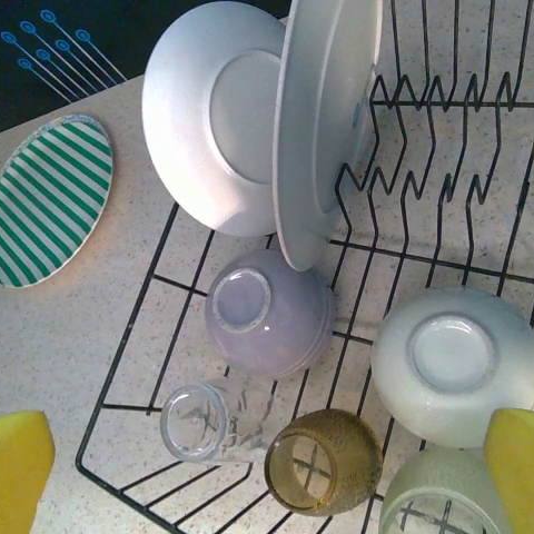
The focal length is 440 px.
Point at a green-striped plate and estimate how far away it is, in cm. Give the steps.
Pixel: (48, 200)
Endpoints: (12, 287), (83, 115)
Span in pixels = √((83 - 12)² + (287 - 115)²) = 186 px
Real span ≈ 26.4 cm
Distance = focal length × real span / span in pixels = 440 × 26.4 / 186 = 62.5 cm
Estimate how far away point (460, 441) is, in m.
0.27
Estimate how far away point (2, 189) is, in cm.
66.9
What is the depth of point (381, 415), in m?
0.36
